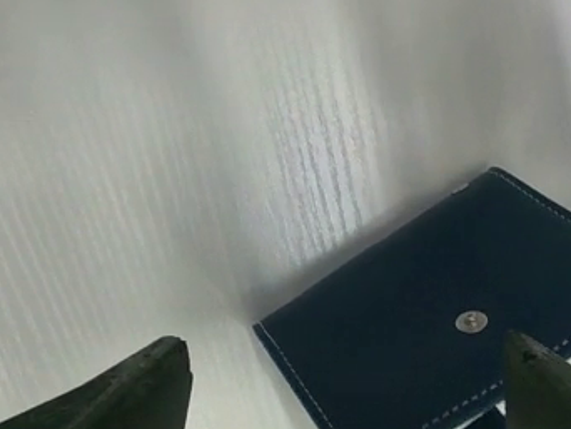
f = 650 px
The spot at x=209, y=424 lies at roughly nine inches from the camera.
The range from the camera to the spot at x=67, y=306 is eight inches.
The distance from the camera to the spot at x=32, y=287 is eight inches.
